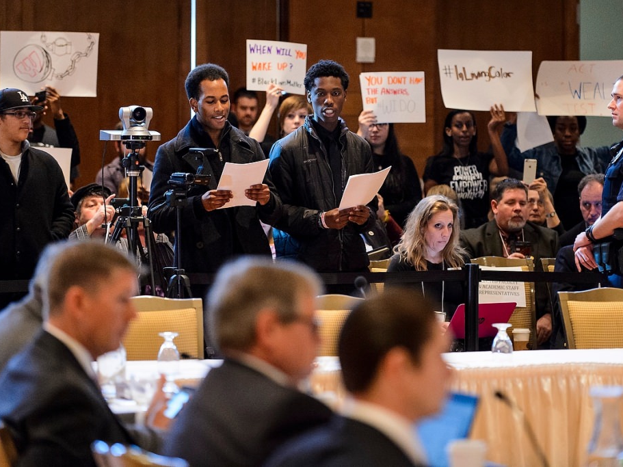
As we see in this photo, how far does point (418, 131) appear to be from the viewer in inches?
643

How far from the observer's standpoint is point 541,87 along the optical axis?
48.7ft

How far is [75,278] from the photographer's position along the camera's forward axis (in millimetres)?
4235

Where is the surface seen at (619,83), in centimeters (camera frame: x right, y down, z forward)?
(159, -77, 982)

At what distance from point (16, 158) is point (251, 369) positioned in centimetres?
588

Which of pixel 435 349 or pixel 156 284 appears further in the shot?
pixel 156 284

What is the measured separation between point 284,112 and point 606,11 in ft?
22.2

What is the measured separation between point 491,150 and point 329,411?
11137mm

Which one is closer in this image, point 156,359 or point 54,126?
point 156,359

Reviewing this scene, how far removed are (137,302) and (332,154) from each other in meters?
2.43

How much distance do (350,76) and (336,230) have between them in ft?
21.2

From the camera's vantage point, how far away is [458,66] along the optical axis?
14.4 m

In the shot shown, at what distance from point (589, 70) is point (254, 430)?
1160 cm

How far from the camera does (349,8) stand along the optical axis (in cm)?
1594

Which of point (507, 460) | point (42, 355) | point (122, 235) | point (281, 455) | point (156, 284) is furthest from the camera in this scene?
point (122, 235)

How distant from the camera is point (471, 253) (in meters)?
12.1

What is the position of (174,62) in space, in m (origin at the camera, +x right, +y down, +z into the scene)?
(-1.15, -1.42, 15.94)

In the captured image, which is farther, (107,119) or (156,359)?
(107,119)

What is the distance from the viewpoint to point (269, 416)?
3493 millimetres

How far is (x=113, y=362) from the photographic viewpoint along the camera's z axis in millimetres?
6030

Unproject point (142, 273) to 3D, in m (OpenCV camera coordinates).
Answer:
(-0.80, 0.19, 9.05)

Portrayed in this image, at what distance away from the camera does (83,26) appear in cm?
1543

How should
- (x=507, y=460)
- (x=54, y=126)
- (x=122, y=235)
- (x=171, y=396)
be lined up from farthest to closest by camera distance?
(x=54, y=126), (x=122, y=235), (x=507, y=460), (x=171, y=396)
